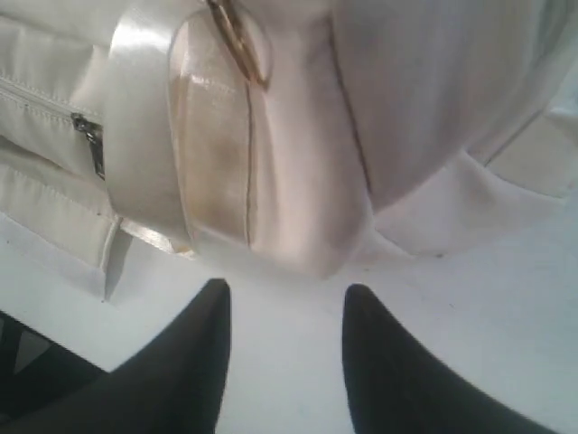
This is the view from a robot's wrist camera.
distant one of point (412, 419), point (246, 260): Point (246, 260).
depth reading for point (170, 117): 183mm.
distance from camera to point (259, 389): 274mm.
